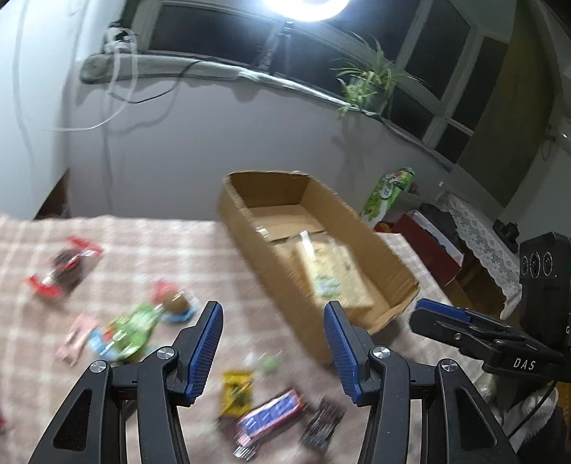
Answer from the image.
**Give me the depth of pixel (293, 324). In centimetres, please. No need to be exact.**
23 cm

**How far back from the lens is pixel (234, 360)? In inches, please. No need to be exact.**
7 in

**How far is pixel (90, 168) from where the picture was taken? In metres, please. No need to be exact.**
0.50 m

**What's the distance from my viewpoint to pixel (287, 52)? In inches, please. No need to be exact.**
22 in

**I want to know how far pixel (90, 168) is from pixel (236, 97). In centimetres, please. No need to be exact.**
46 cm

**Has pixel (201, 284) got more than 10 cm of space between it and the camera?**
yes

